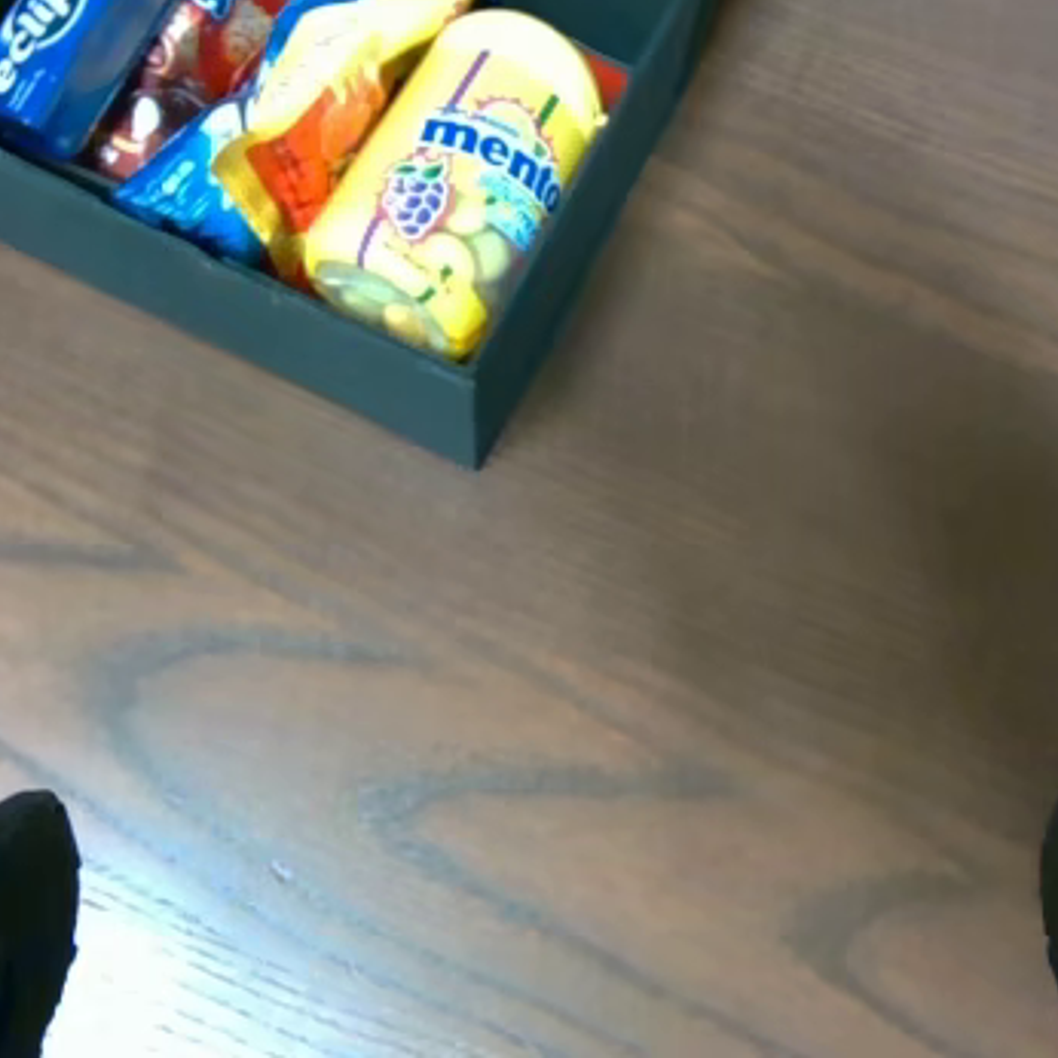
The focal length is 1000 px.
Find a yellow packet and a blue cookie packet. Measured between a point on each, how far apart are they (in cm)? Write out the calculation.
Yellow packet: at (380, 4), depth ≈ 27.3 cm
Blue cookie packet: at (87, 13), depth ≈ 29.2 cm
Offset across the image ≈ 9.1 cm
Depth offset = 29.2 − 27.3 = 1.9 cm
Straight-line distance = √(offset across the image² + depth offset²) = √(9.1² + 1.9²) = 9.3 cm
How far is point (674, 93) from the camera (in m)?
0.37
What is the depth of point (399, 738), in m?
0.31
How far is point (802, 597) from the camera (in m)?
0.34
